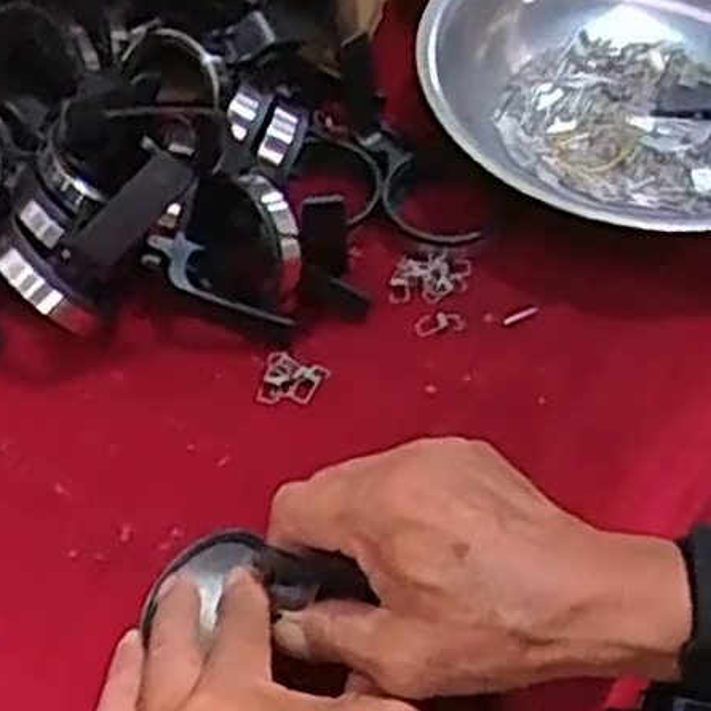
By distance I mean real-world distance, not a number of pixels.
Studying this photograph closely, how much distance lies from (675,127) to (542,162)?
7.7 centimetres

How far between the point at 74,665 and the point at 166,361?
0.507ft

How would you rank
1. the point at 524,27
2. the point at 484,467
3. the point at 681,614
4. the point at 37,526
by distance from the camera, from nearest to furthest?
the point at 681,614, the point at 484,467, the point at 37,526, the point at 524,27

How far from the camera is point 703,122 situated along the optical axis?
0.620 m

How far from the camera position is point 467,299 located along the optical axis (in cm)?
57.2

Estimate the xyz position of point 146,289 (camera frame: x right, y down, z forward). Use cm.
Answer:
(-10.2, -3.2, 56.2)

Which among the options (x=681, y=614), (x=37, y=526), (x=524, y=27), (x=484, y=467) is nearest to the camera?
(x=681, y=614)

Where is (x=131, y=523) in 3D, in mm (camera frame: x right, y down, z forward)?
(-102, 77, 521)

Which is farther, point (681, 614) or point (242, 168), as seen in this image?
point (242, 168)

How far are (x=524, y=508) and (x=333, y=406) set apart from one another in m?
0.162

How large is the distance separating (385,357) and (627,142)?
18.5 centimetres

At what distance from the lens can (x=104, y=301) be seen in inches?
22.34

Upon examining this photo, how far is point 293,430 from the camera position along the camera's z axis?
1.788 feet

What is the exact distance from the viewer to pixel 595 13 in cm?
63.0

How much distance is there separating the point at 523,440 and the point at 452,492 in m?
0.149

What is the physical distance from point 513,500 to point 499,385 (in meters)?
0.150

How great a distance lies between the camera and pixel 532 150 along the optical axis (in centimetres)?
61.5

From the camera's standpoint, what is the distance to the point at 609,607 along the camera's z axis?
1.259 ft

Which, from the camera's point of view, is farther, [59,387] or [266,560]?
[59,387]

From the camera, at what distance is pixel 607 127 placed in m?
0.619

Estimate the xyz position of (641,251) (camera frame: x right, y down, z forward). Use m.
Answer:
(0.140, -0.051, 0.549)

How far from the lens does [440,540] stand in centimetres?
39.2

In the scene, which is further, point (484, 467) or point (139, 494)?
point (139, 494)
